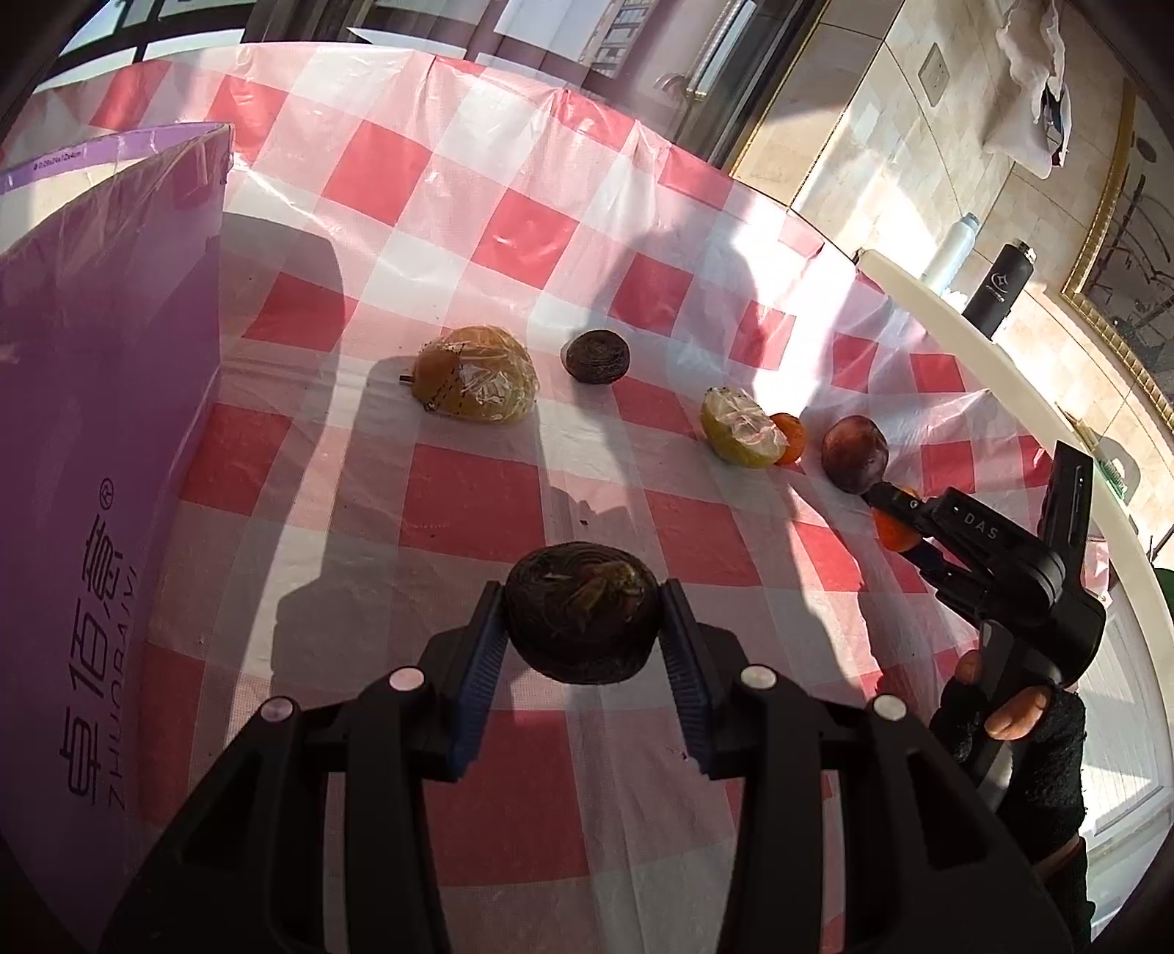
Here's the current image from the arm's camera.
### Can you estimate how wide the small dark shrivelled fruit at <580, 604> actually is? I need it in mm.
37 mm

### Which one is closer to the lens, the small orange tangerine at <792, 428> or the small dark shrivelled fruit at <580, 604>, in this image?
the small dark shrivelled fruit

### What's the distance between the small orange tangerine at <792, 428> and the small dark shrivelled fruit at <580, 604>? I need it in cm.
25.8 cm

